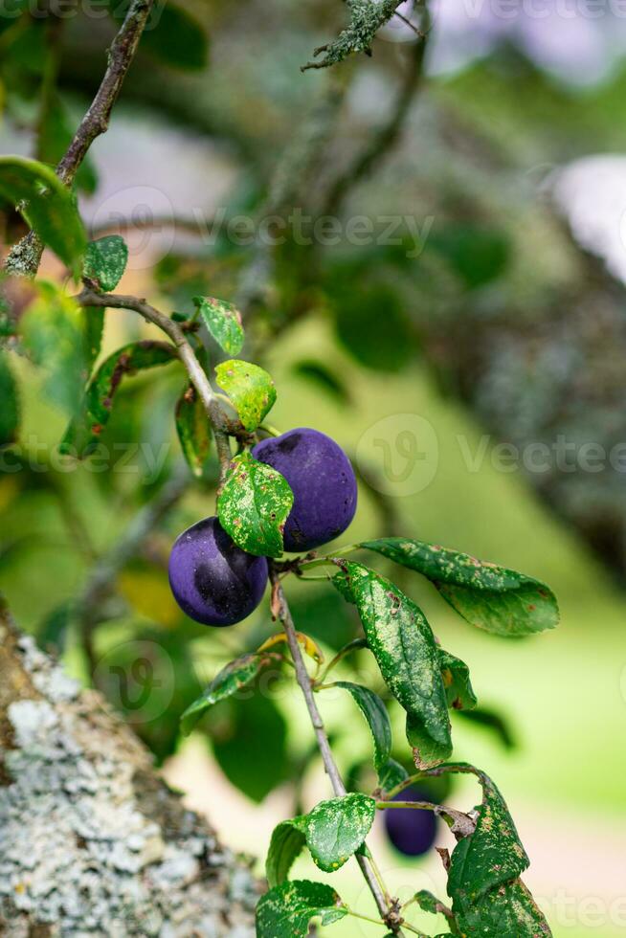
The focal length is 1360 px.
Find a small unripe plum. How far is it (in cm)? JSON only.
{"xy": [312, 485], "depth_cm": 37.6}
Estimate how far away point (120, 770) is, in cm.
44.9
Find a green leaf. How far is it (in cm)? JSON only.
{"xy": [402, 656], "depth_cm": 34.1}
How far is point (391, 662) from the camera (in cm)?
33.9
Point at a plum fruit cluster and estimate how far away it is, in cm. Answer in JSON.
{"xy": [305, 529], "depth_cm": 37.5}
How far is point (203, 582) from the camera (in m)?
0.37
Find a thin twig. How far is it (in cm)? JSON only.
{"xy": [184, 358], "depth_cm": 37.0}
